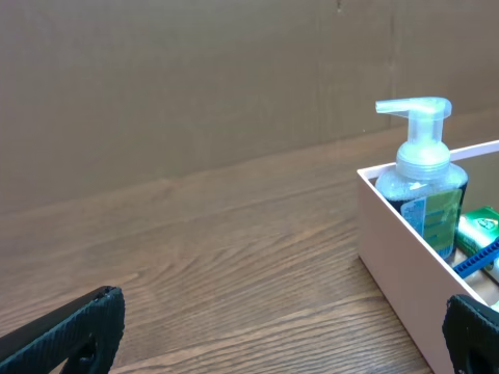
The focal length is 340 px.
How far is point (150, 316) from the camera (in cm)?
32.8
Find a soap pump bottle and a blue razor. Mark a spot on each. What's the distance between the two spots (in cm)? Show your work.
Soap pump bottle: at (421, 186), depth ≈ 27.9 cm
Blue razor: at (483, 258), depth ≈ 29.6 cm
Gap across the image ≈ 8.9 cm
Depth gap = 29.6 - 27.9 = 1.7 cm
Total distance = sqrt(gap across the image^2 + depth gap^2) = sqrt(8.9^2 + 1.7^2) = 9.1 cm
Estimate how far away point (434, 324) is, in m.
0.227
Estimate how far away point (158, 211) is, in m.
0.508
